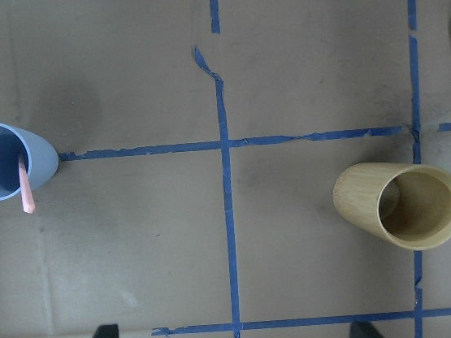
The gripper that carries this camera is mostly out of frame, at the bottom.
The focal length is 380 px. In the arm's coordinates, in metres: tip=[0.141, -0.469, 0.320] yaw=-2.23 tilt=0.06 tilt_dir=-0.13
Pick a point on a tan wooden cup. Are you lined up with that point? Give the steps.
Tan wooden cup: at (405, 203)
Going straight down, the gripper lands at: (221, 229)
Error right in the image: about 0.221 m
Error up in the image: about 0.030 m
Image right, in the arm's axes = (cos(yaw), sin(yaw)) = (cos(-2.23), sin(-2.23)) = (-0.612, -0.790)
Image up, in the arm's axes = (-sin(yaw), cos(yaw)) = (0.790, -0.612)
Move = error right * image right + error up * image up = 0.221 * (-0.612, -0.790) + 0.030 * (0.790, -0.612) = (-0.112, -0.193) m
New position = tip + move = (0.141, -0.469) + (-0.112, -0.193) = (0.029, -0.662) m
Length of the move = sqrt((-0.112)^2 + (-0.193)^2) = 0.223 m
Lined up (within 0.02 m)? 0.223 >= 0.02, so no
